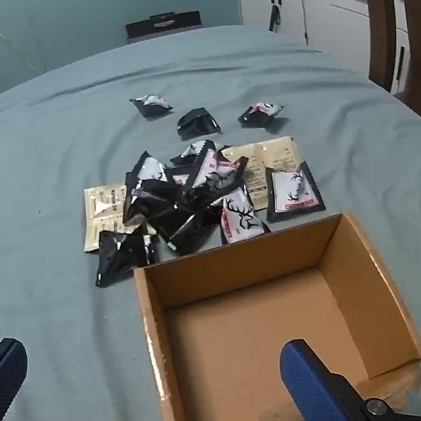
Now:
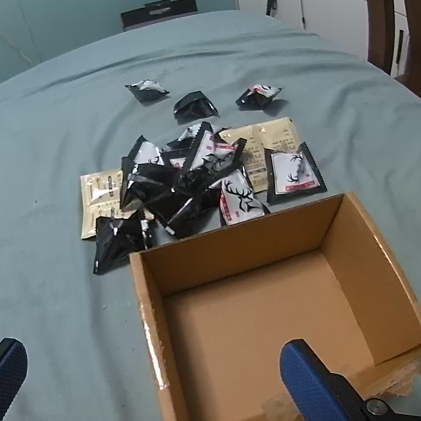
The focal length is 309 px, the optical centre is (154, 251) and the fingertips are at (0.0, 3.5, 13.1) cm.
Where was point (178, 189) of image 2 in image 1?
[181, 206]
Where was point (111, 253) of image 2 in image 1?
[114, 266]
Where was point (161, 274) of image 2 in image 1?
[164, 289]
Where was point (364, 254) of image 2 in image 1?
[361, 272]
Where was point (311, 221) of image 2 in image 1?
[309, 240]
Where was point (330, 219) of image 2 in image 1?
[328, 238]
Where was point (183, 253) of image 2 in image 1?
[185, 268]
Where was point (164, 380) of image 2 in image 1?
[165, 391]
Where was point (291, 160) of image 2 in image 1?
[291, 179]
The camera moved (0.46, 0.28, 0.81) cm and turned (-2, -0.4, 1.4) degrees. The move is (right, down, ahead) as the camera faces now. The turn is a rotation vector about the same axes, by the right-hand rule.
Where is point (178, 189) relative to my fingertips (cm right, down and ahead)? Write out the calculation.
Same point in image 1: (181, 206)
Lens distortion: small
Corrected for the turn = (181, 206) rotated by (2, 0.4, -1.4) degrees = (182, 194)
Parallax in y = 194 − 189 = 5 px, too small to triangulate
Depth by eye ≈ 28.6 cm
Right of the camera = (x − centre x) × depth / focal length = (178 − 154) × 28.6 / 309 = 2.2 cm
Down from the camera = (y − centre y) × depth / focal length = (189 − 251) × 28.6 / 309 = -5.7 cm
From the fingertips = (right, down, depth) − fingertips = (2.2, -5.7, 28.6) − (0.0, 3.5, 13.1) = (2.2, -9.2, 15.5) cm
Is that point where the fingertips would close? no
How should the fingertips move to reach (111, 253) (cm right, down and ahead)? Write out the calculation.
Same point in image 1: (114, 266)
Lens distortion: small
Corrected for the turn = (114, 266) rotated by (2, 0.4, -1.4) degrees = (116, 256)
Parallax in x = 116 − 111 = 5 px, too small to triangulate
Depth by eye ≈ 28.0 cm
Right of the camera = (x − centre x) × depth / focal length = (111 − 154) × 28.0 / 309 = -3.9 cm
Down from the camera = (y − centre y) × depth / focal length = (253 − 251) × 28.0 / 309 = 0.2 cm
From the fingertips = (right, down, depth) − fingertips = (-3.9, 0.2, 28.0) − (0.0, 3.5, 13.1) = (-3.9, -3.3, 14.9) cm
Is that point where the fingertips would close? no
